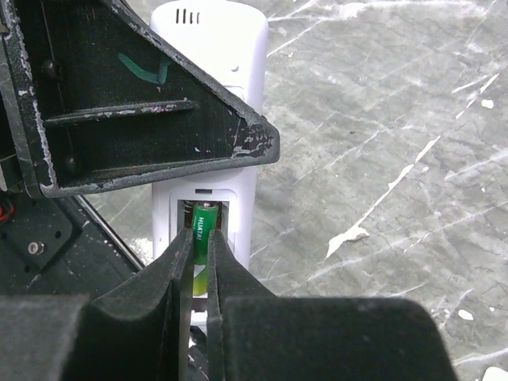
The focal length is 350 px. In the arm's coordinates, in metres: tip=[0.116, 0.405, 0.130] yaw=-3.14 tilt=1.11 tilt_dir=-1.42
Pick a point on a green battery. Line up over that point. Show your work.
Green battery: pixel (204, 219)
Going straight down, the gripper lands at: (253, 251)
Gap right in the image ≈ 0.004 m
Gap up in the image ≈ 0.006 m
Image right, in the arm's axes = (cos(yaw), sin(yaw)) = (cos(-3.14), sin(-3.14)) = (-1.000, -0.002)
Image up, in the arm's axes = (-sin(yaw), cos(yaw)) = (0.002, -1.000)
Move = gap right * image right + gap up * image up = 0.004 * (-1.000, -0.002) + 0.006 * (0.002, -1.000) = (-0.004, -0.006) m
Target = tip + move = (0.116, 0.405) + (-0.004, -0.006) = (0.112, 0.399) m
Distance to move = sqrt((-0.004)^2 + (-0.006)^2) = 0.007 m
Lined up to begin with (within 0.02 m)? 0.007 < 0.02, so yes
